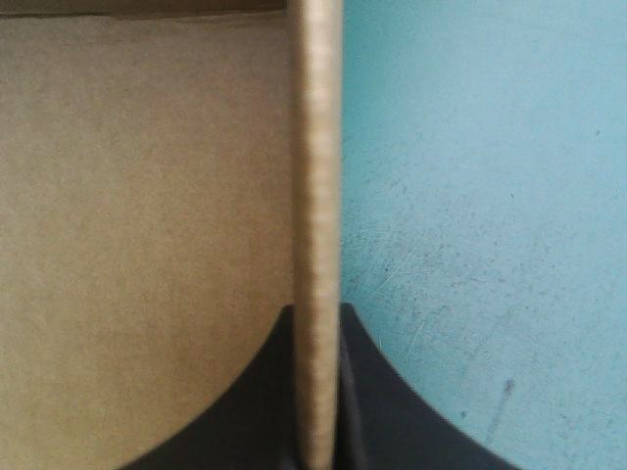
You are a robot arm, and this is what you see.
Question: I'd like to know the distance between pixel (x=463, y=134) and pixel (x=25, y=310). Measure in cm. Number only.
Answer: 34.8

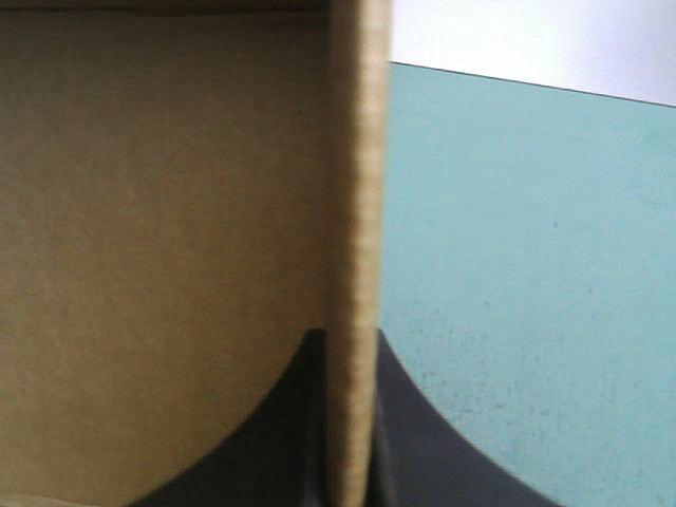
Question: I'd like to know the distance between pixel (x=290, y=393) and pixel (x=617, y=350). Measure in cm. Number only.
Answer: 34.2

